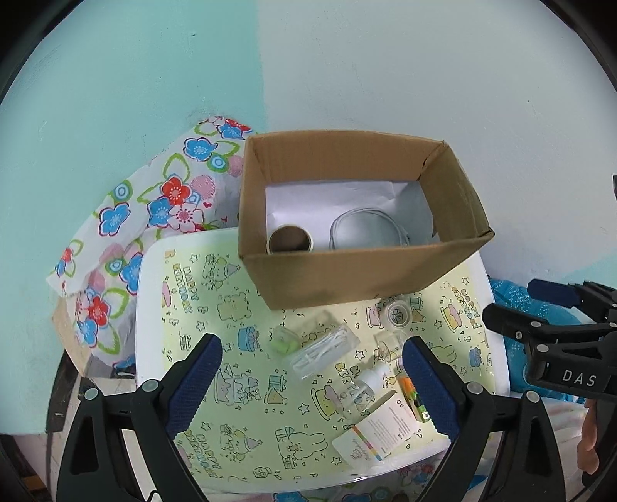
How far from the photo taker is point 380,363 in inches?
11.92

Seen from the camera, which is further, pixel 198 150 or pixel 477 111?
pixel 198 150

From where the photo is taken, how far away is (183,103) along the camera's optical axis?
0.369m

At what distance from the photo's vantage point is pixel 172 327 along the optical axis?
289 mm

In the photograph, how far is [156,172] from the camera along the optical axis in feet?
1.241

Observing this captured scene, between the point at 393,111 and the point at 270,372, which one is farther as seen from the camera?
the point at 393,111

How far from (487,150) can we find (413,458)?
1.665 ft

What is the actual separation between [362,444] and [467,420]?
28.6cm

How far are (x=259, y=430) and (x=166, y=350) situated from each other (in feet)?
0.556

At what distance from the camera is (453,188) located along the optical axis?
24.8 centimetres

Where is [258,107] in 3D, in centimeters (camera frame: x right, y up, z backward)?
(-11.8, 35.9, -43.6)

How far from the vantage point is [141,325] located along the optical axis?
0.282 metres

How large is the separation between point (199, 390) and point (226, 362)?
0.223 meters

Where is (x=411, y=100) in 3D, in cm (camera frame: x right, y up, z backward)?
(18.4, 30.7, -32.7)

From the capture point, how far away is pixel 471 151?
1.001ft

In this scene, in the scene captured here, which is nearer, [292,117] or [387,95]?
[387,95]

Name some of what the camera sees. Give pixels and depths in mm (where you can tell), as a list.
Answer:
- white card box (376, 431): 265 mm
- small clear spray bottle (364, 390)
- little white desk (154, 267): 315 mm
- cardboard tube (290, 239)
- coiled white cable (366, 230)
- cardboard box (347, 270): 209 mm

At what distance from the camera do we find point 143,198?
367 mm
